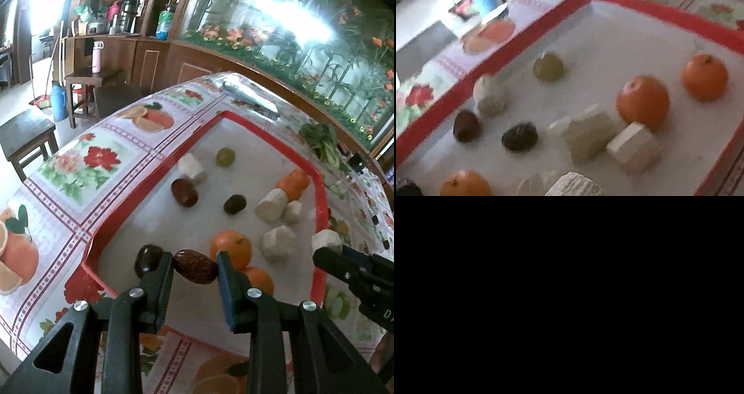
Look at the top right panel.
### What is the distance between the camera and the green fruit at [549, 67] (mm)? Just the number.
243

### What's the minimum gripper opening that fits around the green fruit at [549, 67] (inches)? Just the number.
1.0

